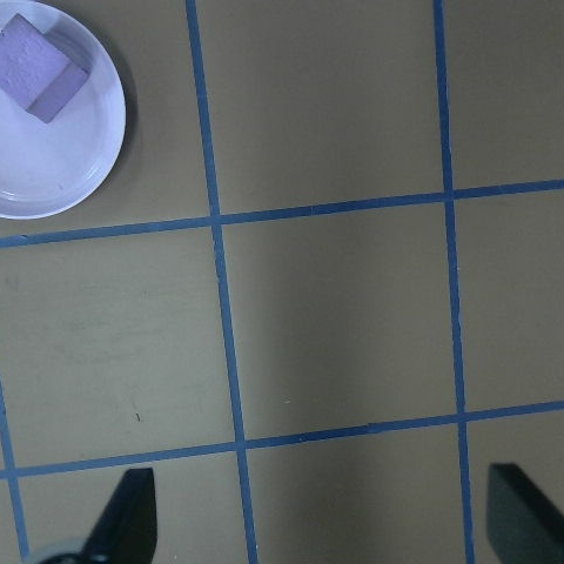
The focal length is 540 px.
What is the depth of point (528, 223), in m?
0.56
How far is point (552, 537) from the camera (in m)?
0.11
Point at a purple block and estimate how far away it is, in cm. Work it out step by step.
Position in the image: (34, 73)
Opposite edges: (8, 94), (53, 44)
Size in pixels = sqrt((53 - 8)^2 + (94 - 44)^2) = 67 px
Real size: about 5.8 cm
Distance = focal length * real size / size in pixels = 540 * 5.8 / 67 = 46.7 cm
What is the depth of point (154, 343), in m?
0.56
